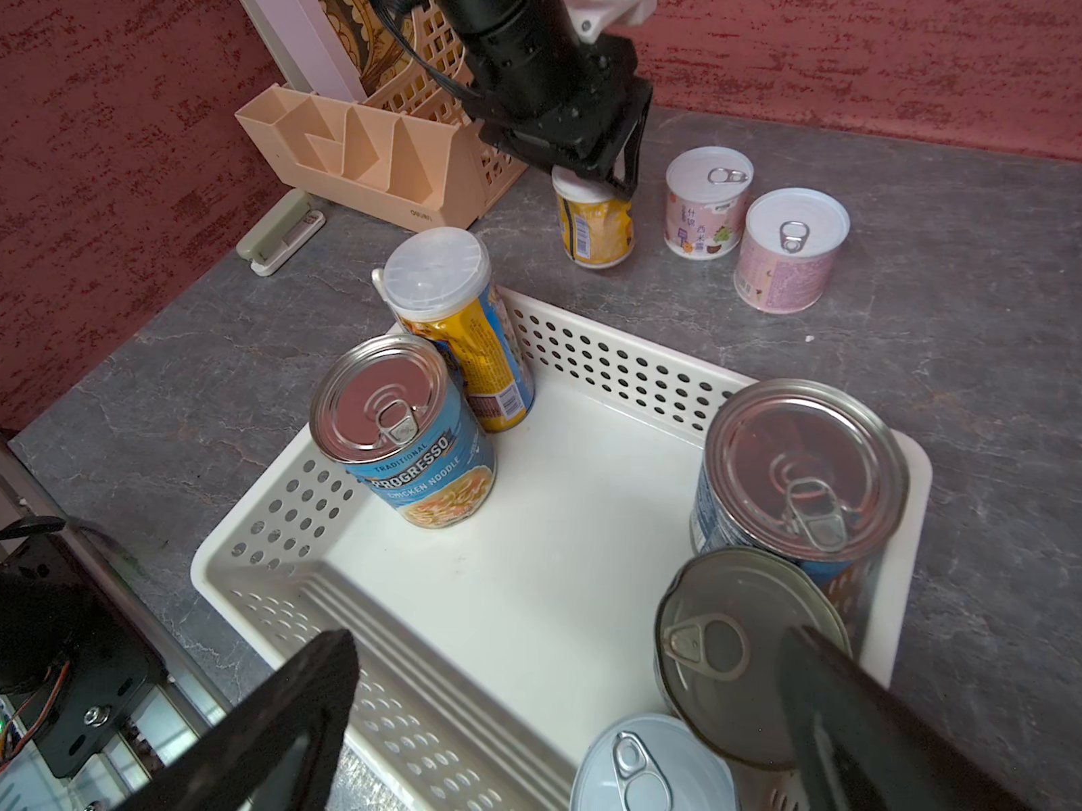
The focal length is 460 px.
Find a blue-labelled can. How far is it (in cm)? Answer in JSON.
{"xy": [393, 420], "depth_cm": 26.5}
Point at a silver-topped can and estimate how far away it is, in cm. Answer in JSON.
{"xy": [803, 480], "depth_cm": 21.0}
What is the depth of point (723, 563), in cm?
19.8
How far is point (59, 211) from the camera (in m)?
0.487
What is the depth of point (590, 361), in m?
0.341
